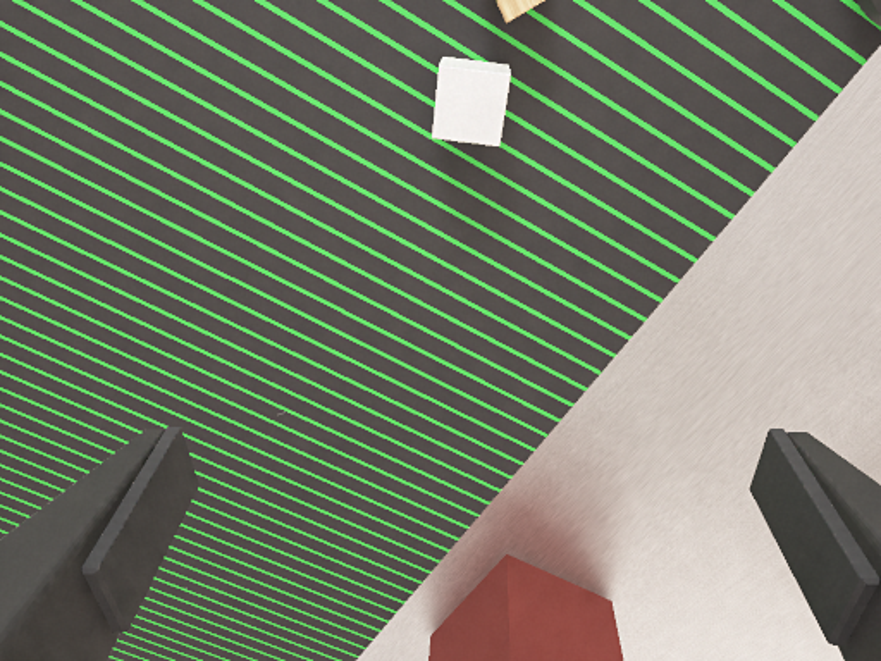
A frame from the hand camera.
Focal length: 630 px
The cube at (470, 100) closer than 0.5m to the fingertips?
Yes

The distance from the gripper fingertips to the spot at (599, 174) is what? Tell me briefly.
About 0.348m.

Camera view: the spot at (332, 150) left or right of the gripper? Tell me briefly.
Left, judging by the image.

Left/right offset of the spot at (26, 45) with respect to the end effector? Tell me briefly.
Maybe 0.276m left.

